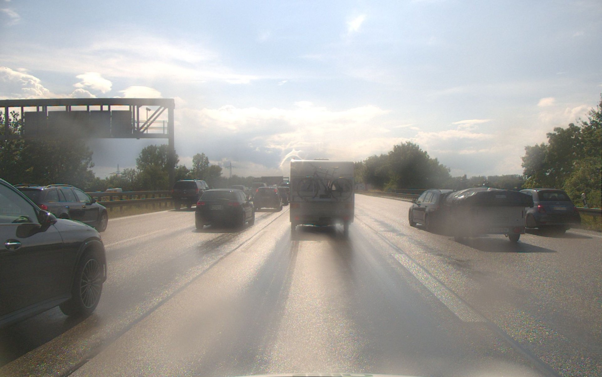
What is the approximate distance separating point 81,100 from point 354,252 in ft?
103

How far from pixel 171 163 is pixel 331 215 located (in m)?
26.0

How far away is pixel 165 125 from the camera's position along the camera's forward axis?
39746mm

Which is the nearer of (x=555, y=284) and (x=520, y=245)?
(x=555, y=284)

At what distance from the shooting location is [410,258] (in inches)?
430

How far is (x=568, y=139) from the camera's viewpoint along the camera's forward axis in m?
39.1

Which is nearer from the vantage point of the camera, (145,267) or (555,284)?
(555,284)

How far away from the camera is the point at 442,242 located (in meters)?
13.7

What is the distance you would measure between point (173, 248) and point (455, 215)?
8.56 meters

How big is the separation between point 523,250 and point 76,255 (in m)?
10.3

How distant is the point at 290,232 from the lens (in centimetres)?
1659

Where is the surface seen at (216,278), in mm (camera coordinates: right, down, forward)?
(-1481, 1462, 8388)

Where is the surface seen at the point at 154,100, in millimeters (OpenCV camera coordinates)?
(-11868, -6351, 39724)

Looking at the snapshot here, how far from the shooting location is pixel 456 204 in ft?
47.4

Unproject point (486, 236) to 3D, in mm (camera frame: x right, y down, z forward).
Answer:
(4731, 1273, 13237)

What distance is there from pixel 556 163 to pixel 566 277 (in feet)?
112

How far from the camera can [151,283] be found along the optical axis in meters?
7.89

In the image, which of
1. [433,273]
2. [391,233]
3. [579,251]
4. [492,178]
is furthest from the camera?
[391,233]

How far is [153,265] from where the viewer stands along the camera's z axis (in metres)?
9.73

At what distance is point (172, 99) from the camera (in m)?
39.7

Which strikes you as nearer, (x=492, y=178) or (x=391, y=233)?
(x=492, y=178)

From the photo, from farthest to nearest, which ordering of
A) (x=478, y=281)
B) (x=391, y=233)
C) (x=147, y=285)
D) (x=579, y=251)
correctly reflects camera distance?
(x=391, y=233), (x=579, y=251), (x=478, y=281), (x=147, y=285)

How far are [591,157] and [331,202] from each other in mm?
24738
